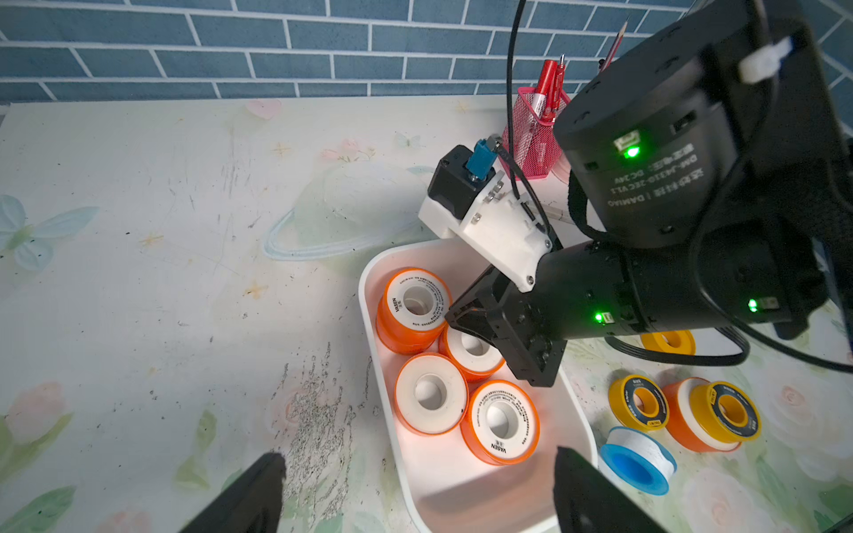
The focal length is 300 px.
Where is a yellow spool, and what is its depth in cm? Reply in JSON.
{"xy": [638, 400], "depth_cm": 33.3}
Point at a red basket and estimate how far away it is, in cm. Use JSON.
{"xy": [537, 150], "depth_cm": 45.7}
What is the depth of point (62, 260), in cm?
32.2
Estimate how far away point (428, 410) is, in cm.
27.9
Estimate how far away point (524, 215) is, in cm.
20.1
